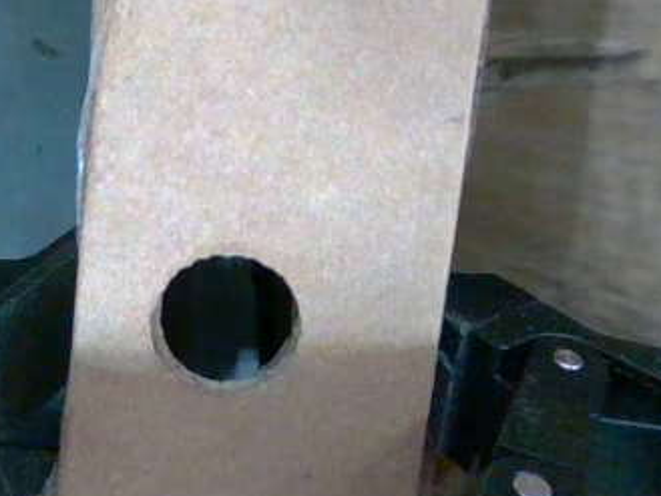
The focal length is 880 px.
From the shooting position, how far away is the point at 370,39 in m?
0.119

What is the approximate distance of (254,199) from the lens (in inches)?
4.70

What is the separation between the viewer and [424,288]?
0.414ft

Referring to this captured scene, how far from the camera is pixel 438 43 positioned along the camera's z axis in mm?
121

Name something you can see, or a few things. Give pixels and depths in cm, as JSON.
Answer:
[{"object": "box", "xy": [298, 69], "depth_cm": 11.8}]

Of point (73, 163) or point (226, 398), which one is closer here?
point (226, 398)

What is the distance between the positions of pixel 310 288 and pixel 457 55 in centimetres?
3.7

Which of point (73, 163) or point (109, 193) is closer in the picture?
point (109, 193)

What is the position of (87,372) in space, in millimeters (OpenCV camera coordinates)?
(-34, 17, 119)

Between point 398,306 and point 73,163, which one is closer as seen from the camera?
point 398,306

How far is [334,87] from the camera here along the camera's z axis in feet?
0.391

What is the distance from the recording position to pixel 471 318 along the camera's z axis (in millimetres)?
131

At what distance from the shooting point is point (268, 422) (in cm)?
12.5

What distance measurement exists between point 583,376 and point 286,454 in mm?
40

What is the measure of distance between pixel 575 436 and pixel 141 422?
0.182ft

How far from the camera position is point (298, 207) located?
0.121 m

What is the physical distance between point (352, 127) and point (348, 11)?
0.016 meters

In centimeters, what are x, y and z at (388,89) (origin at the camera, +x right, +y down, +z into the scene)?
(0.7, -2.1, 12.1)
